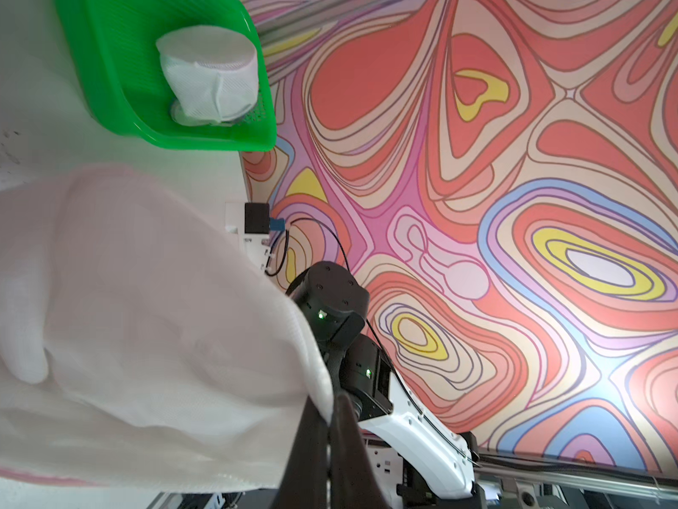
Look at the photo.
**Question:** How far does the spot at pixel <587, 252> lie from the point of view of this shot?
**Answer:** 0.570 meters.

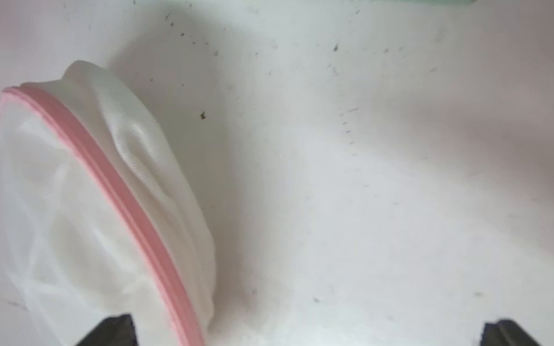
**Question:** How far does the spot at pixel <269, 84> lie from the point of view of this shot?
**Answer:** 0.204 meters.

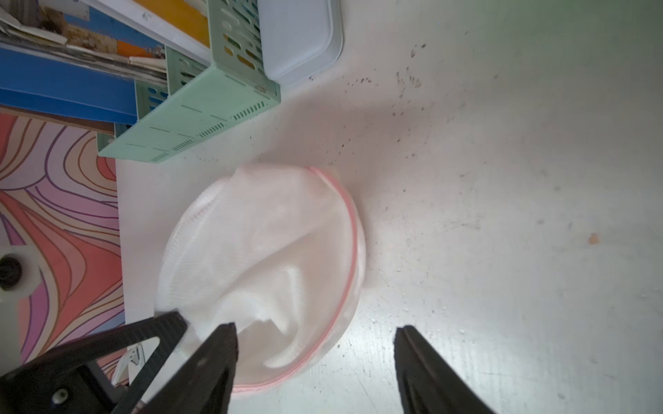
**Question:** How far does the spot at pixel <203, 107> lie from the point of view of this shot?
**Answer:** 0.278 meters.

